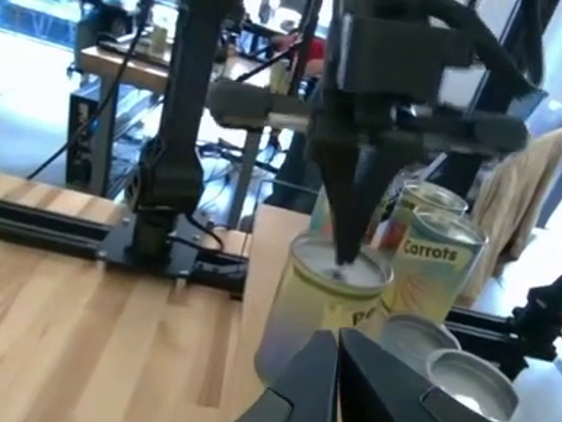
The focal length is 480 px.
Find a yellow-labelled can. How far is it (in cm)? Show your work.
Position in the image: (441, 246)
Opposite edges: (397, 250), (465, 282)
Span in the image = √((465 - 397)² + (282 - 250)²) = 75 px
Actual span ≈ 6.5 cm
Depth = focal length · actual span / span in the image = 480 · 6.5 / 75 = 41.6 cm
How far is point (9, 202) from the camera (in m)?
0.69
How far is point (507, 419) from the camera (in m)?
0.28
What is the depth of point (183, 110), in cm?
54.1
